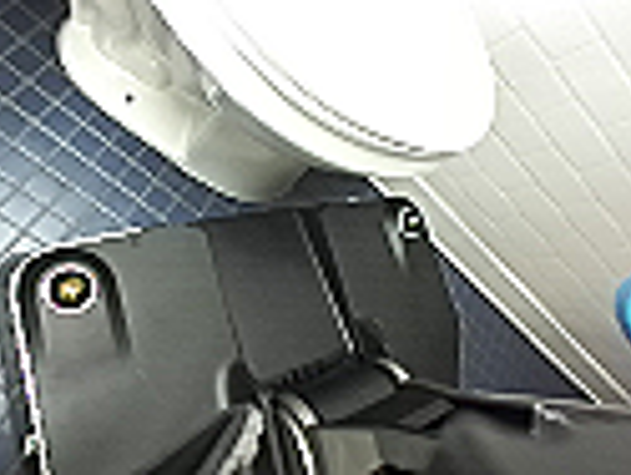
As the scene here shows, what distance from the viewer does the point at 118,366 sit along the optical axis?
1.626 ft

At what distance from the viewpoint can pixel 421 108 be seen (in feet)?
1.917

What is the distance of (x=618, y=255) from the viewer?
0.995m

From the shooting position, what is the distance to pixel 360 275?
711mm

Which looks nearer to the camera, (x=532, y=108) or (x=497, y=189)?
(x=532, y=108)

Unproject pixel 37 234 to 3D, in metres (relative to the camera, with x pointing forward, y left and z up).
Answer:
(0.733, 0.454, 0.004)

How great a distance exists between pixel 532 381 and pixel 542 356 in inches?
3.69

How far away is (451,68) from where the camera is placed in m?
0.636

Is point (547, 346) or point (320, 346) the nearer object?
point (320, 346)

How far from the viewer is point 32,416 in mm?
448

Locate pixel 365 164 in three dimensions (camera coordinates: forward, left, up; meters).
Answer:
(0.574, -0.064, 0.092)

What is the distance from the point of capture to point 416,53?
23.87 inches

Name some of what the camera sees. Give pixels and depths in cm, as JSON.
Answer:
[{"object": "white glossy ceramic toilet", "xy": [184, 113], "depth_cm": 89.4}]

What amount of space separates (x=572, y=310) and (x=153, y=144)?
114.2 cm

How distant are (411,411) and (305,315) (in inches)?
9.82

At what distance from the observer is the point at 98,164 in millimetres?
808

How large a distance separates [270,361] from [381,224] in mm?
298

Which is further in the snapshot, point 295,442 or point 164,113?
point 164,113
